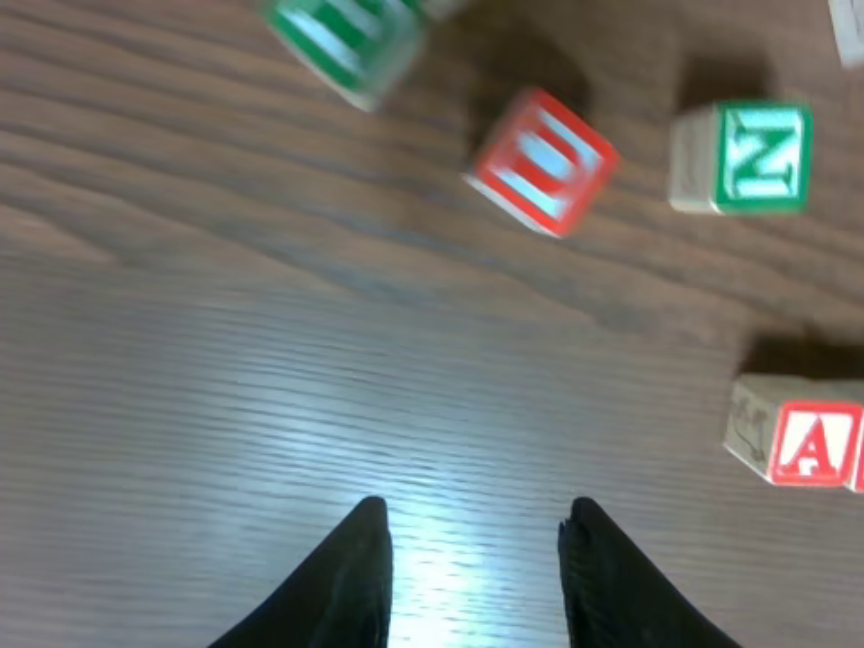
### Would pushing the cube @ [742, 143] to the left, as seen from the camera, move it toward the block @ [546, 161]?
yes

### If a person has spotted the cube @ [742, 143], is looking rightward in the picture the right advice for finding the block @ [546, 161]?
no

